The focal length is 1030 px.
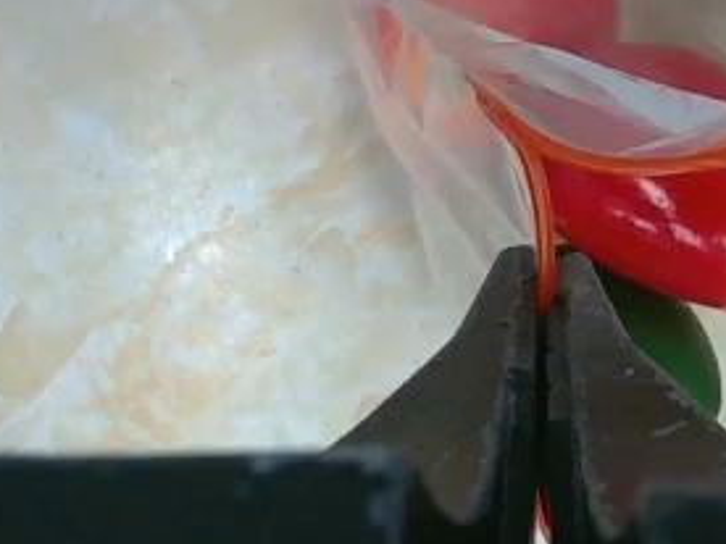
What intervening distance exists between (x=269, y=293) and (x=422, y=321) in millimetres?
59

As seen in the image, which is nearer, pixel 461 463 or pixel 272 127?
pixel 461 463

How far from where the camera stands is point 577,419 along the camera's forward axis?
0.09 meters

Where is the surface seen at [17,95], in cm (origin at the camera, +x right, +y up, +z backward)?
(-10.4, 5.5, -33.1)

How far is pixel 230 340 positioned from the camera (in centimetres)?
37.7

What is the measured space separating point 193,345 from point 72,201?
0.214 ft

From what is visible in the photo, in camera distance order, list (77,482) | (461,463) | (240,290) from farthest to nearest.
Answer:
(240,290)
(461,463)
(77,482)

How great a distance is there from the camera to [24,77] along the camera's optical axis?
32.9 centimetres

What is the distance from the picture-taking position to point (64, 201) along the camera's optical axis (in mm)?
346

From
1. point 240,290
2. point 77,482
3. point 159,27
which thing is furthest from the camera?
point 240,290

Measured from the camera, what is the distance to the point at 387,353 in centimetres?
39.4

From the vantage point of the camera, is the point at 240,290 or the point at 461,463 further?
the point at 240,290

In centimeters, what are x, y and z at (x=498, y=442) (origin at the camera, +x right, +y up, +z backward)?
(1.1, -1.4, -8.4)

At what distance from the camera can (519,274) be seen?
0.13 metres

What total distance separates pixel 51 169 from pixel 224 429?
0.11 m

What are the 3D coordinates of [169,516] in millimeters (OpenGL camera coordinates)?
(-6, -8, -36)

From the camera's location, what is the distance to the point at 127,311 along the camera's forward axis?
0.36m

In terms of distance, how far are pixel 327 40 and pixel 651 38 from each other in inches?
4.88

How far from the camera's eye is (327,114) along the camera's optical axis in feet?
1.17

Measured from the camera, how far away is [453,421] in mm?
89

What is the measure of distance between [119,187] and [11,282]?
0.146 feet

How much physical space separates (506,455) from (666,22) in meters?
0.33
